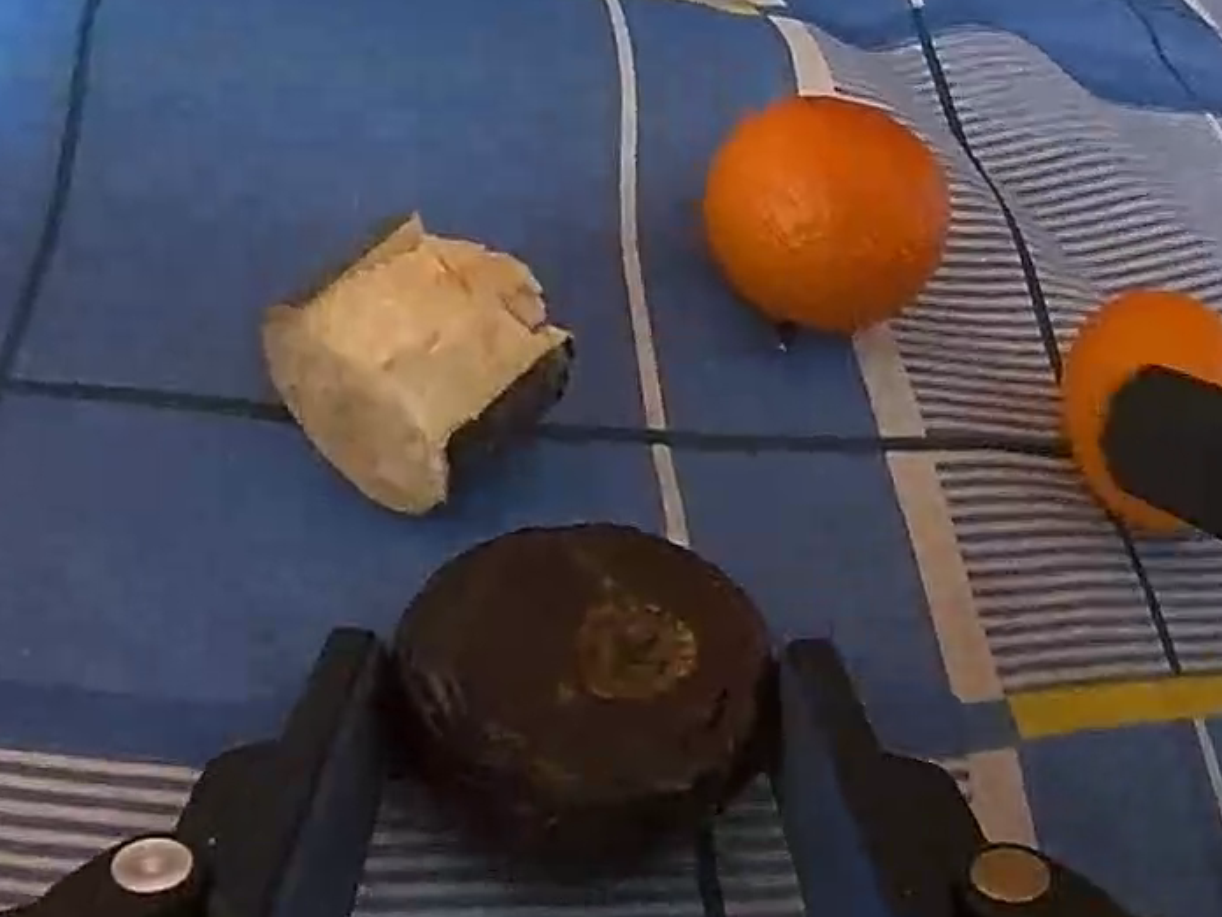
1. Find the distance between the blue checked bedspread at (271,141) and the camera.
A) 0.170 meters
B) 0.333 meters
A
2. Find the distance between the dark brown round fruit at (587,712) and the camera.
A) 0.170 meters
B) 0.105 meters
B
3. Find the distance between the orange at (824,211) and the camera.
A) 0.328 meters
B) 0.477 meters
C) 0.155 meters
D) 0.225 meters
C
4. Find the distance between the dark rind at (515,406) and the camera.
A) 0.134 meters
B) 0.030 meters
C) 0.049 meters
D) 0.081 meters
A
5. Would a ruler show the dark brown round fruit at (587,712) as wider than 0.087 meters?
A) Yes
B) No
B
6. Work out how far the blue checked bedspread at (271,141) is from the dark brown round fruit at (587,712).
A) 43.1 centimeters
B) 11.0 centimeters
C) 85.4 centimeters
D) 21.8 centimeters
B
